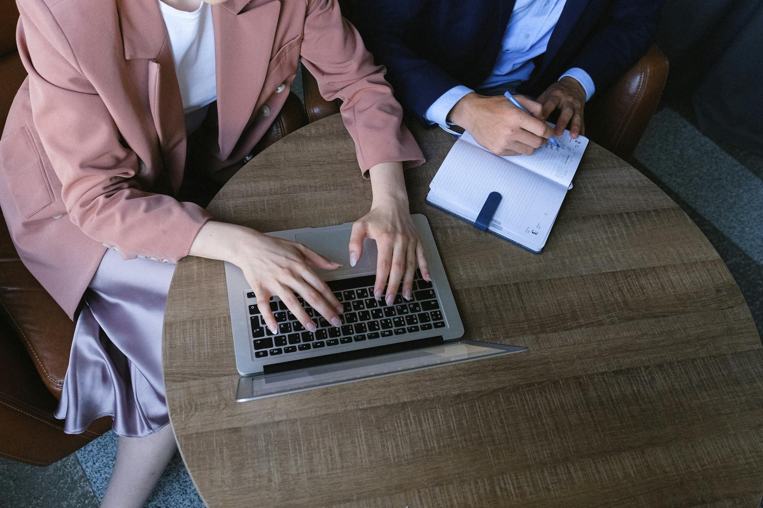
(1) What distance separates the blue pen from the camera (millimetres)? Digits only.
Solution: 1103
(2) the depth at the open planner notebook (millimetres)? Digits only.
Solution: 1086
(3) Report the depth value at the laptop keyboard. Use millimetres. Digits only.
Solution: 933
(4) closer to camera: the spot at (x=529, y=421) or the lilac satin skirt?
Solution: spot at (x=529, y=421)
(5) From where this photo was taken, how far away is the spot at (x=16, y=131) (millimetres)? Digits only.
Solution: 1062
